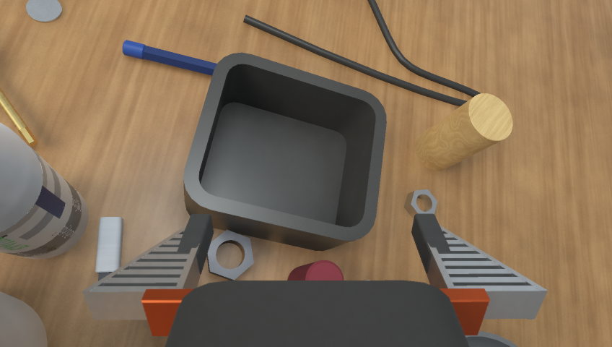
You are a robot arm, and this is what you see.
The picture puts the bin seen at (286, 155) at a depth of 27.0cm.
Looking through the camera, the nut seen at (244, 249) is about 23.3cm away.
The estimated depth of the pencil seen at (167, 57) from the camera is 26.0cm.
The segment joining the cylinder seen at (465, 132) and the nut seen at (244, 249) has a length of 15.7cm.
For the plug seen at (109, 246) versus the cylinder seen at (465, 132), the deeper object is the cylinder.
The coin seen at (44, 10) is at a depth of 25.4cm.
